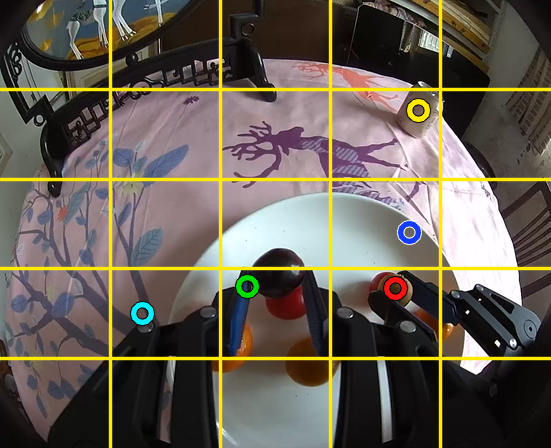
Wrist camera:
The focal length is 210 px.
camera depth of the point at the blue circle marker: 167 millimetres
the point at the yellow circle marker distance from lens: 246 millimetres
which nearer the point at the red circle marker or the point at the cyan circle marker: the point at the red circle marker
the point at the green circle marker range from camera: 106 millimetres
